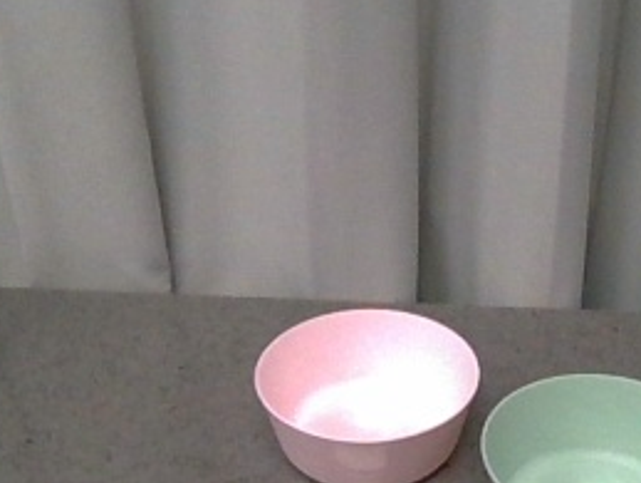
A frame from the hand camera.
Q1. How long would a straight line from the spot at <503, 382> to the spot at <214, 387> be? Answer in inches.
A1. 6.9 inches

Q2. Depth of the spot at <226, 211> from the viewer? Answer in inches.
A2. 26.4 inches

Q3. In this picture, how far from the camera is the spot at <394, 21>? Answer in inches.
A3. 23.2 inches

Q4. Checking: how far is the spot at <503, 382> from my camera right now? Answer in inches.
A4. 23.2 inches

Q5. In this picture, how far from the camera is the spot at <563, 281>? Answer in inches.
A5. 25.9 inches

